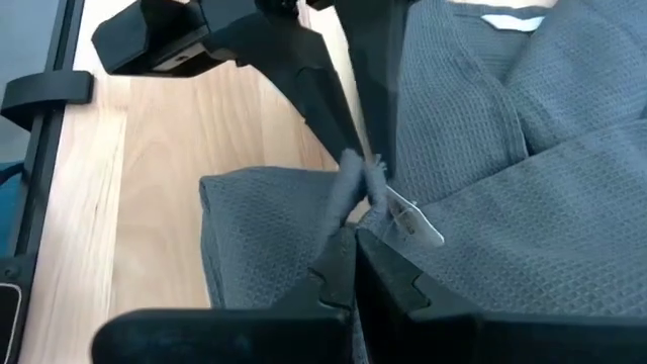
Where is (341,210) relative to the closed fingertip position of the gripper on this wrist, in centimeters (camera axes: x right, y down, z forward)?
(-0.4, -0.8, 2.2)

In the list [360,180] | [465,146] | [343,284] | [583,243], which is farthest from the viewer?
[465,146]

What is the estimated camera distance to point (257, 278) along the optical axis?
6.20 inches

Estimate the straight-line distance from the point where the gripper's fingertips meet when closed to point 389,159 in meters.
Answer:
0.035

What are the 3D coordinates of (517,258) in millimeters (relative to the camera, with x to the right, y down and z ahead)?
(89, 35, 151)

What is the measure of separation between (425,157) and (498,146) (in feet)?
0.146

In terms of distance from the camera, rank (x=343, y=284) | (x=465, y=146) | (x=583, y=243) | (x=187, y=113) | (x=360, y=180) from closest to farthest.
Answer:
(x=343, y=284)
(x=360, y=180)
(x=583, y=243)
(x=465, y=146)
(x=187, y=113)

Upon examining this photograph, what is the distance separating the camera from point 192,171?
213mm

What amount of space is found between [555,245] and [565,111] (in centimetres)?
9.1

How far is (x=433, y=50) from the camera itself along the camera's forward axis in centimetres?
23.5

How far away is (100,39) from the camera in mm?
129

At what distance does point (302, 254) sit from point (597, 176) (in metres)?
0.164

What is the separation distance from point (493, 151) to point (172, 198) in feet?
0.648

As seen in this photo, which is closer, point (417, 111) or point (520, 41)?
point (417, 111)

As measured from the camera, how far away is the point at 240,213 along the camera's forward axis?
0.178 m

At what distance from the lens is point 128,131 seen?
222mm

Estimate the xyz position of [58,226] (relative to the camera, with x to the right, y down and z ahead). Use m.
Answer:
(-0.162, 0.026, 0.197)

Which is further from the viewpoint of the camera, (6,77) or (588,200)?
(6,77)

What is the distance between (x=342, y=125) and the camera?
0.407ft

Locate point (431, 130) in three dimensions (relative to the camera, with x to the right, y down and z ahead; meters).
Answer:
(0.064, -0.031, 0.196)

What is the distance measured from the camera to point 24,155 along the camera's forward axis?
21.4 centimetres

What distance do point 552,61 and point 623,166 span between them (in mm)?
82

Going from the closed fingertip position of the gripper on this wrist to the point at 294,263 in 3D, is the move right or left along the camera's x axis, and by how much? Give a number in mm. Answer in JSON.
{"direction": "left", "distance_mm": 25}

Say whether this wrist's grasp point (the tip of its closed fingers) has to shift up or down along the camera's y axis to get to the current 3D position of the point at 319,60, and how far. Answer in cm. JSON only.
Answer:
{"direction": "up", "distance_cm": 6.8}

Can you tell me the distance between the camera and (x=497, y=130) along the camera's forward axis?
194 millimetres

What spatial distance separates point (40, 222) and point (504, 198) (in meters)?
0.272

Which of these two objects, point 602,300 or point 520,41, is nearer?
point 602,300
